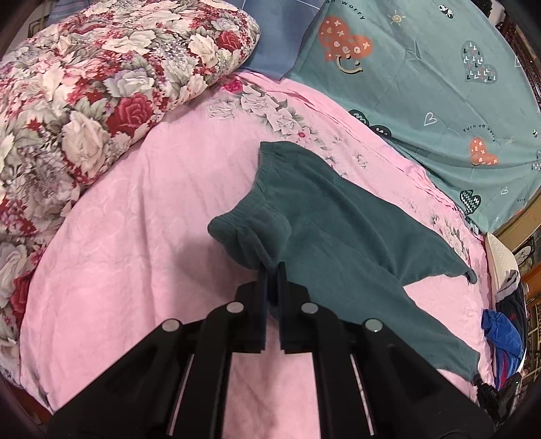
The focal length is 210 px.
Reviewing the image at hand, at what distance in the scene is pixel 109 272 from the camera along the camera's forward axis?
5.76 inches

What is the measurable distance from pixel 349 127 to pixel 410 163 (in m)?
0.229

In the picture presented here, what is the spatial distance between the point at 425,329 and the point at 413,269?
119 millimetres

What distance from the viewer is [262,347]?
6.6cm

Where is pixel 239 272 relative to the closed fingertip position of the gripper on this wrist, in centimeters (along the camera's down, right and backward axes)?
(2.3, -3.0, -7.2)

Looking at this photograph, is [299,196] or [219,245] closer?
[219,245]

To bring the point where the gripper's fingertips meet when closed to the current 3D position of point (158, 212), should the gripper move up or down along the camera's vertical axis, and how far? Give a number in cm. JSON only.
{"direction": "up", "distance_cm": 3.7}

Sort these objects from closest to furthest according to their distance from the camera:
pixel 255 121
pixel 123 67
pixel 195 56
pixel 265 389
pixel 265 389
pixel 123 67
pixel 195 56
pixel 255 121

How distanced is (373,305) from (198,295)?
0.642 ft

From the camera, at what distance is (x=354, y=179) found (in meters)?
0.375

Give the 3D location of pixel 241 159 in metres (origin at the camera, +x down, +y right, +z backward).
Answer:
(-0.081, -0.041, -0.294)

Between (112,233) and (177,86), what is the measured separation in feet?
0.743

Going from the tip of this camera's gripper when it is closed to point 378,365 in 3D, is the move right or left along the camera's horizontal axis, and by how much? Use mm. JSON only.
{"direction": "right", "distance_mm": 35}

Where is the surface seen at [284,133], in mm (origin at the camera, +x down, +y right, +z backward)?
(-154, 27, -372)

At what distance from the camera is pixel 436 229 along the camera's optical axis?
41.9 cm

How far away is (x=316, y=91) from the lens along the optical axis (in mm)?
475

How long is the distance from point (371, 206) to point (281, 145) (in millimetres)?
188

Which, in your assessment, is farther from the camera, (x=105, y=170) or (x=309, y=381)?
(x=105, y=170)

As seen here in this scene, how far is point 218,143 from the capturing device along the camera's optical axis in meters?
0.295

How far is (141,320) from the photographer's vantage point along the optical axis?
132 mm

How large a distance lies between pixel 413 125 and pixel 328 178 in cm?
43.4

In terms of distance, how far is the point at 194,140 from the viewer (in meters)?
0.280

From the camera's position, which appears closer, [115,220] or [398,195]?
[115,220]

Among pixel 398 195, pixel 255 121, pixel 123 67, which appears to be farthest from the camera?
pixel 398 195

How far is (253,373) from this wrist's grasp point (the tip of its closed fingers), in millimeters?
109

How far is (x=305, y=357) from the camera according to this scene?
16.9cm

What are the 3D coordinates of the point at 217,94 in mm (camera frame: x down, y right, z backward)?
(-254, -111, -377)
